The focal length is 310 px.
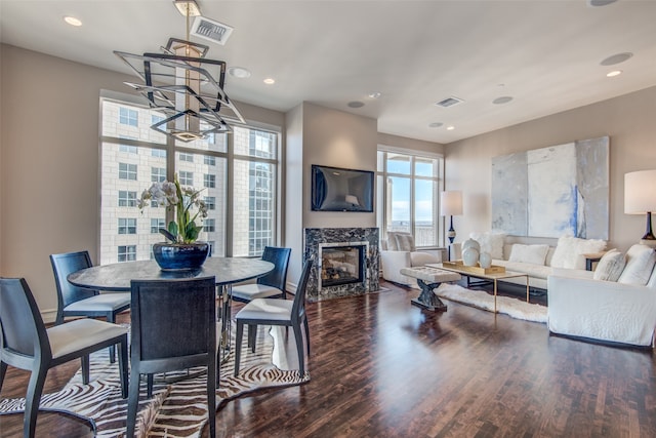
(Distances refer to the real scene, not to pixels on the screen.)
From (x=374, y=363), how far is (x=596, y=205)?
4582 mm

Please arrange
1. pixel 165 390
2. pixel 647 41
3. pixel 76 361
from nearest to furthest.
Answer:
pixel 165 390, pixel 76 361, pixel 647 41

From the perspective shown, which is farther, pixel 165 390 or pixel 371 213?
pixel 371 213

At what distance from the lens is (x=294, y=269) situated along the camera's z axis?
4965 mm

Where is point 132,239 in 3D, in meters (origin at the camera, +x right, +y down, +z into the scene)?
(-2.54, 0.27, 4.02)

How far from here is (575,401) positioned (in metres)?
2.04

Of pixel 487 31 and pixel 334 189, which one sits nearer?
pixel 487 31

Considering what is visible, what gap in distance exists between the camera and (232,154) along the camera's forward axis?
4805mm

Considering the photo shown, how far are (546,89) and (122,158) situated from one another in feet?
19.1

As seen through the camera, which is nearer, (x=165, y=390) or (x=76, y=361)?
(x=165, y=390)

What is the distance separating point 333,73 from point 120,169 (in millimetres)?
2977

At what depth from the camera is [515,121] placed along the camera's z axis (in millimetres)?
5785

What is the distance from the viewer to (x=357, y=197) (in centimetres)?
529

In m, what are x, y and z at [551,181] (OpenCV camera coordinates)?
(3.87, -0.65, 5.33)

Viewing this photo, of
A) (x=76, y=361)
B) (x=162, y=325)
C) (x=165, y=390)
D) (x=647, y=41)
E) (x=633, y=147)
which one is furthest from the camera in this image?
(x=633, y=147)

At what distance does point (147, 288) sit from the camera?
5.29ft

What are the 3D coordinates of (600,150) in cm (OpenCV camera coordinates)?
(419, -106, 476)

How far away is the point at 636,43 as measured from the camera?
3146 millimetres

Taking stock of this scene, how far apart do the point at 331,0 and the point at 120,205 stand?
344 centimetres

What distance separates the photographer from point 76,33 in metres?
3.03

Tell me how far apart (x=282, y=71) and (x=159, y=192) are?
2318mm

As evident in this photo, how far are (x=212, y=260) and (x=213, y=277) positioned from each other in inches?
59.0

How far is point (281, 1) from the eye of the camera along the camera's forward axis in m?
2.54
